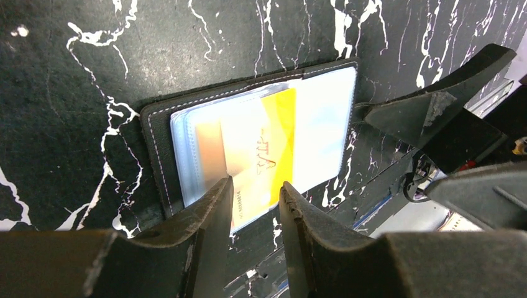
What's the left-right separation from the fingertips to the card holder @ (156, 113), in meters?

left: 0.044 m

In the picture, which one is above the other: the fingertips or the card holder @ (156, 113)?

the card holder @ (156, 113)

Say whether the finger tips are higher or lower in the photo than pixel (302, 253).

higher

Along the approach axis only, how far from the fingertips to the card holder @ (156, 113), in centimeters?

about 0.9 cm

